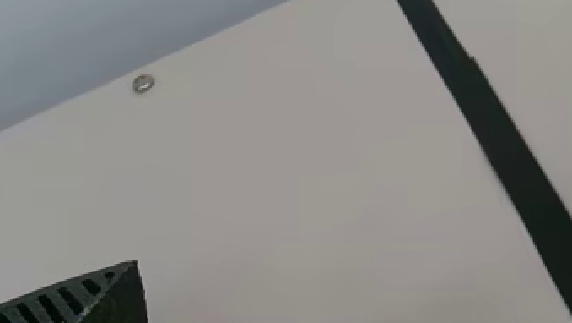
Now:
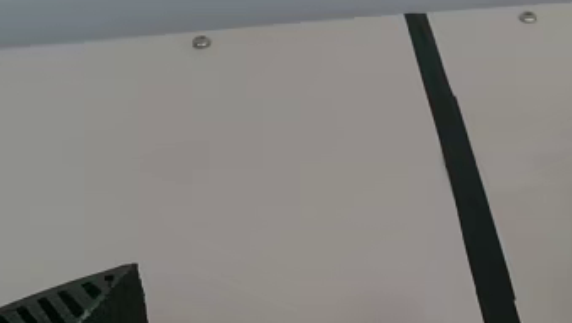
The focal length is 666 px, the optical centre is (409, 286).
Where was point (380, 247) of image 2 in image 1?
[438, 311]
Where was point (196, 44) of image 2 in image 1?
[138, 88]
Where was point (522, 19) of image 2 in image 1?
out of view
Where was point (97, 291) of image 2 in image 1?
on the gripper
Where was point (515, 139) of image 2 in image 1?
[570, 95]
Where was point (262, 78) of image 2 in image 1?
[225, 109]
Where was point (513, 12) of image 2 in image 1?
out of view
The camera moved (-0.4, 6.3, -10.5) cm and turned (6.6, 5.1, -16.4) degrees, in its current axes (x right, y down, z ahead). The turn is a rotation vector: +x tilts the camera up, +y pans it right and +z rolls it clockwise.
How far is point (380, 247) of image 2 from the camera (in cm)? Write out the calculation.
In image 1: (438, 311)
Lens distortion: small
Without the rotation = (438, 311) rotated by (-6.6, -5.1, 16.4) degrees = (360, 386)
Disparity in y = 386 - 247 = 139 px
Pixels from centre = 386 - 286 = 100 px
Depth = (focal length * move down - pixels from centre * move ahead) / disparity = (666 * 6.3 - 100 * (-10.5)) / 139 = (4195.8 - (-1050)) / 139 = 5245.8 / 139 = 37.7 cm
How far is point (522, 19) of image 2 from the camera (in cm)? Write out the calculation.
In image 1: out of view, so can't triangulate
Estimated depth ~ 52.1 cm
